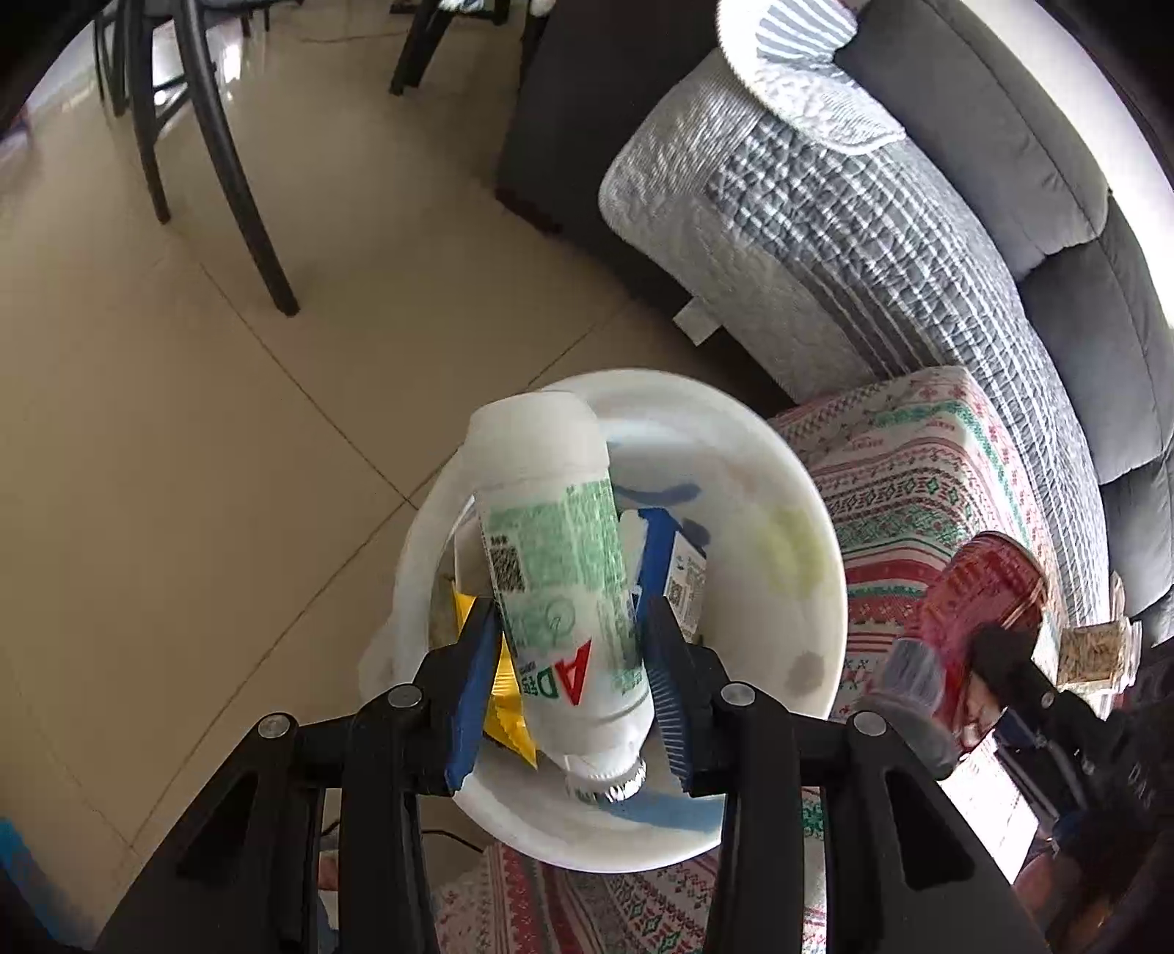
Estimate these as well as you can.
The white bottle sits 108 mm from the camera.
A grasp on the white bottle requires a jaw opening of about 32 mm.
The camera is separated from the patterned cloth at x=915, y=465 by 259 mm.
